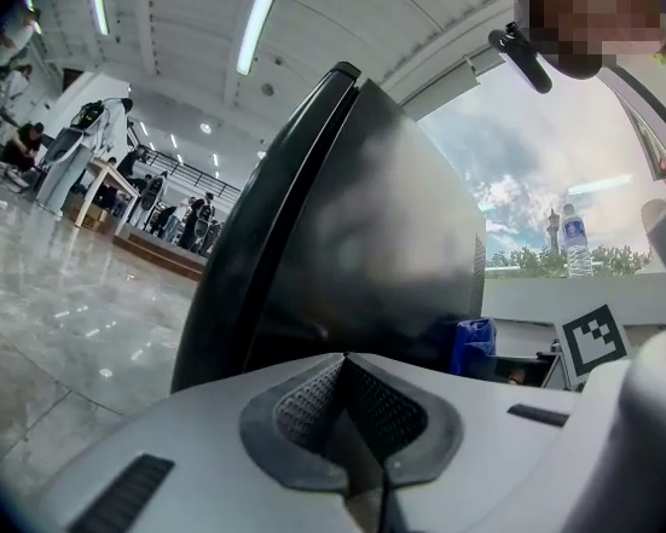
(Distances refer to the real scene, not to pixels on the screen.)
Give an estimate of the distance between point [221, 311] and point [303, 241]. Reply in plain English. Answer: Roughly 6.6 centimetres in a straight line.
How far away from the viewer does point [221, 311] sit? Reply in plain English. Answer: It's 9.4 centimetres away.
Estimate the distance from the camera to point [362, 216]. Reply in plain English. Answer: Point [362, 216] sits about 14.3 centimetres away.
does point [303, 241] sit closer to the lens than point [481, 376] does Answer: Yes.
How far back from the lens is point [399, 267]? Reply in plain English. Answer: The camera is 16.3 centimetres from point [399, 267].
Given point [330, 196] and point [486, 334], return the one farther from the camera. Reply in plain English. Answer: The more distant is point [486, 334].
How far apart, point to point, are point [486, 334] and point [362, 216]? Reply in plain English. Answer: I'd say 22.9 centimetres.
